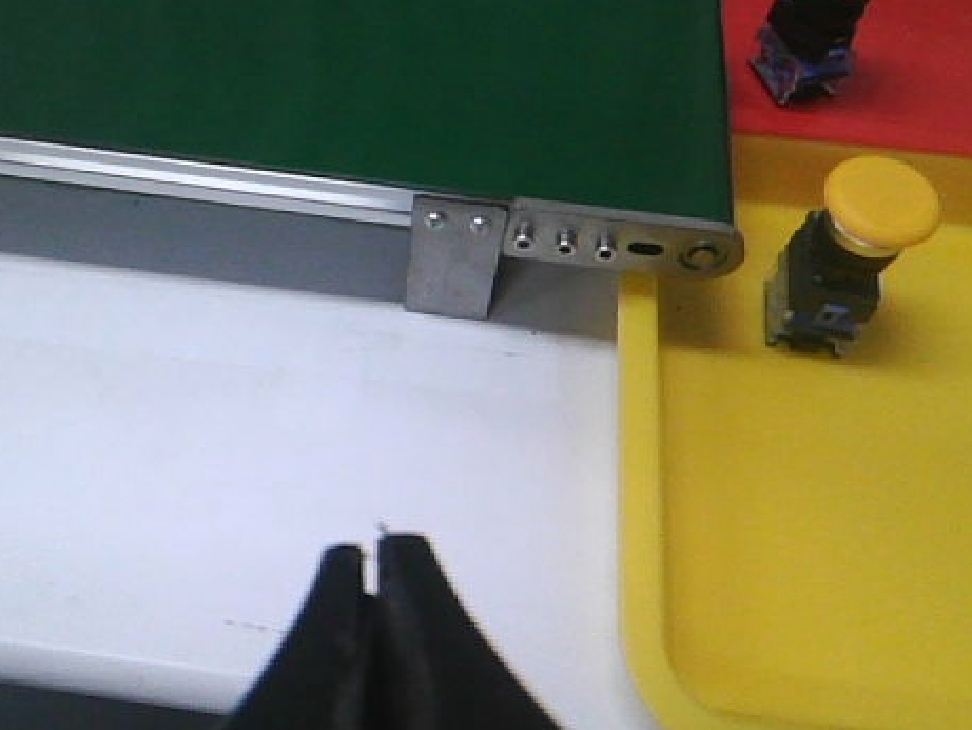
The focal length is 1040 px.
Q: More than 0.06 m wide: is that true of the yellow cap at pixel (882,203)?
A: no
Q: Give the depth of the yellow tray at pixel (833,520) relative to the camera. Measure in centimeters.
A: about 36.4 cm
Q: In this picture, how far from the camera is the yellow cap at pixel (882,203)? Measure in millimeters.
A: about 345 mm
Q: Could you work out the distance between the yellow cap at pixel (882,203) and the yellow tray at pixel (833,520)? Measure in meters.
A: about 0.110 m
